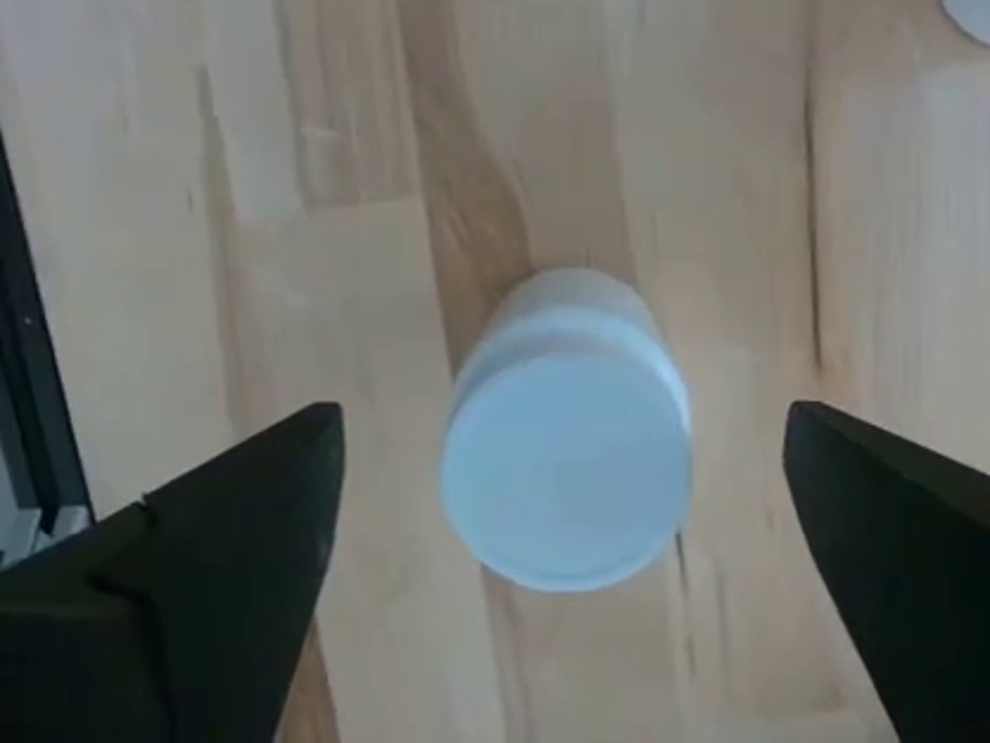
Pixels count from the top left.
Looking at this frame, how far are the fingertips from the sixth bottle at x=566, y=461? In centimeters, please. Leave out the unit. 0.9
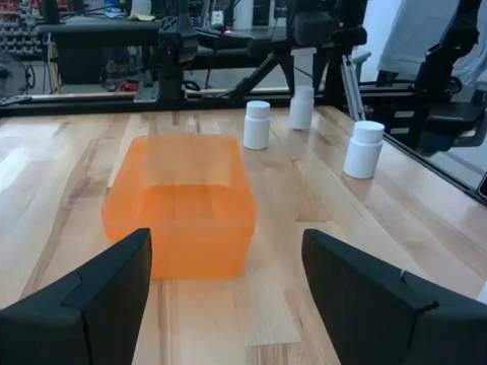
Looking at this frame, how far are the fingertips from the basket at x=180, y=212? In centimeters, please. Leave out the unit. 27.8
